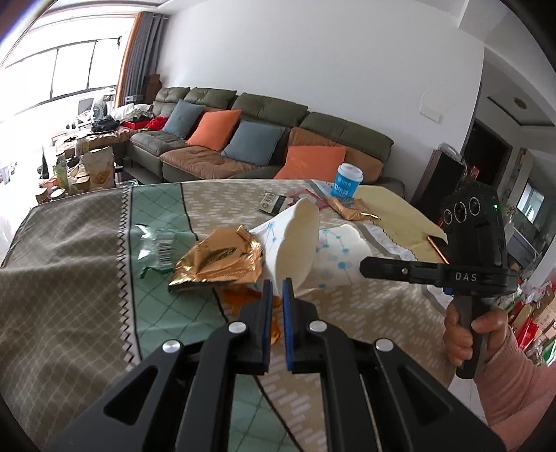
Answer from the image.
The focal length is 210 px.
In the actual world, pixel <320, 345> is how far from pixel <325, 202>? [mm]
Close to 374 mm.
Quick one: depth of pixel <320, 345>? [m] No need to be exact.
It's roughly 0.07 m from the lens.
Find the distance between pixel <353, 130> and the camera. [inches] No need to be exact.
The camera is 54 in from pixel <353, 130>.
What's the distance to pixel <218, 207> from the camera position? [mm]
316 mm.
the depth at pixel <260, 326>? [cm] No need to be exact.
About 8 cm.
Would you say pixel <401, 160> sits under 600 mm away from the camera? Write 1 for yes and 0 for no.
0
